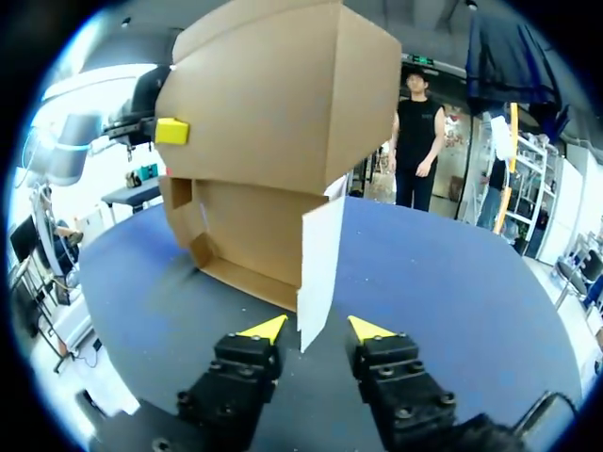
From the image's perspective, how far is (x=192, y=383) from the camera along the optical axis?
0.11 meters

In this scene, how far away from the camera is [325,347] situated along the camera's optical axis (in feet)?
0.55

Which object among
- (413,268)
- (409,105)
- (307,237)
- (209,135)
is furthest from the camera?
(409,105)

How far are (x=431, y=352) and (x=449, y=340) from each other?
0.03 meters

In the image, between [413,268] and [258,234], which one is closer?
[258,234]

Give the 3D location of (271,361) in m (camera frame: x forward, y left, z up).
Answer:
(0.073, 0.019, -0.052)

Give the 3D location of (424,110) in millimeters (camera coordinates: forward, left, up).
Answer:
(1179, -902, 1080)

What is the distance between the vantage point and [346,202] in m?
0.57

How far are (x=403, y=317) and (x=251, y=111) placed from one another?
0.24 m

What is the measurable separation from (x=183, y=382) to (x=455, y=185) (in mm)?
3903

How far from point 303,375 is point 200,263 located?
0.22 metres

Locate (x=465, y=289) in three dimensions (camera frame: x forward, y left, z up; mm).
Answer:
(234, -234, -75)

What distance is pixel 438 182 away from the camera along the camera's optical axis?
297.9 centimetres

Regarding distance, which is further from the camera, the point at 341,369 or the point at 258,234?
the point at 258,234

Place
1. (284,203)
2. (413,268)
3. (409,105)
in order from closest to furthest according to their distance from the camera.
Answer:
1. (284,203)
2. (413,268)
3. (409,105)

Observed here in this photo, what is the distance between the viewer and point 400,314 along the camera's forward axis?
204 millimetres

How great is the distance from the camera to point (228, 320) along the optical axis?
18.6 centimetres

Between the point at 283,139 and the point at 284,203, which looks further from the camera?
the point at 284,203

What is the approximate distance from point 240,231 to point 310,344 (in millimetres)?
154

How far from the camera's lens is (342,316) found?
0.663 ft

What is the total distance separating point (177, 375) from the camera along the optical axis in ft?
0.38

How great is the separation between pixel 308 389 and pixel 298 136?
186mm

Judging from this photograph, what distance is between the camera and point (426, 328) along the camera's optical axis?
181 millimetres
